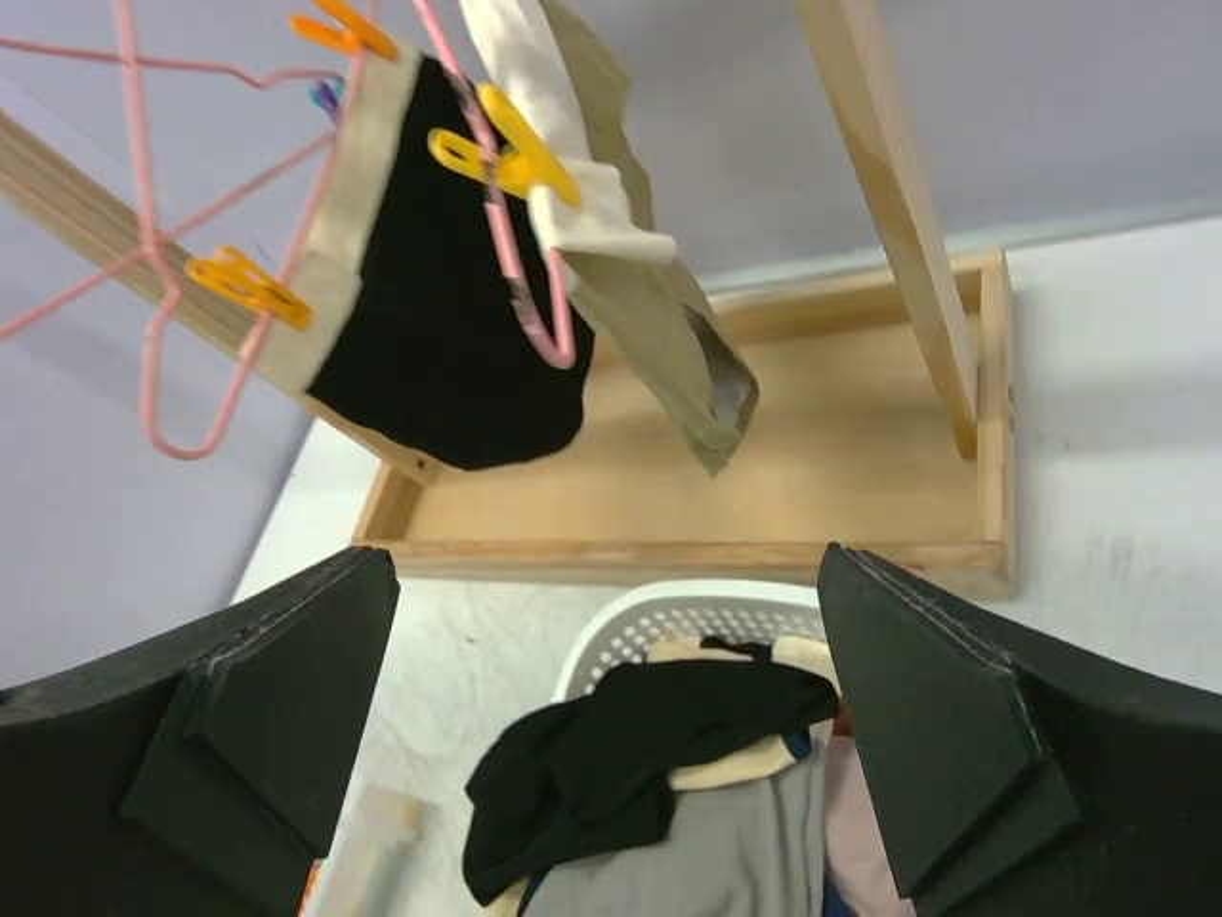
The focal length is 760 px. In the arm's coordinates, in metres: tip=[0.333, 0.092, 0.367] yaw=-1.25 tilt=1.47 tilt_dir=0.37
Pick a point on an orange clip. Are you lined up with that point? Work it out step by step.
Orange clip: at (358, 33)
Spot straight below the gripper: (933, 809)
Offset right in the image: about -0.167 m
Offset up in the image: about 0.380 m
Image right, in the arm's axes = (cos(yaw), sin(yaw)) = (cos(-1.25), sin(-1.25)) = (0.315, -0.949)
Image up, in the arm's axes = (-sin(yaw), cos(yaw)) = (0.949, 0.315)
Move = offset right * image right + offset up * image up = -0.167 * (0.315, -0.949) + 0.380 * (0.949, 0.315) = (0.308, 0.278) m
New position = tip + move = (0.333, 0.092) + (0.308, 0.278) = (0.641, 0.370) m
Distance to move = sqrt(0.308^2 + 0.278^2) = 0.415 m
Lined up (within 0.02 m)? 0.415 >= 0.02, so no
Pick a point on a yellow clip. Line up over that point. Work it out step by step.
Yellow clip: at (231, 276)
Spot straight below the gripper: (933, 809)
Offset right in the image: about -0.205 m
Offset up in the image: about 0.200 m
Image right, in the arm's axes = (cos(yaw), sin(yaw)) = (cos(-1.25), sin(-1.25)) = (0.315, -0.949)
Image up, in the arm's axes = (-sin(yaw), cos(yaw)) = (0.949, 0.315)
Move = offset right * image right + offset up * image up = -0.205 * (0.315, -0.949) + 0.200 * (0.949, 0.315) = (0.125, 0.258) m
New position = tip + move = (0.333, 0.092) + (0.125, 0.258) = (0.458, 0.350) m
Distance to move = sqrt(0.125^2 + 0.258^2) = 0.287 m
Lined up to begin with (within 0.02 m)? 0.287 >= 0.02, so no
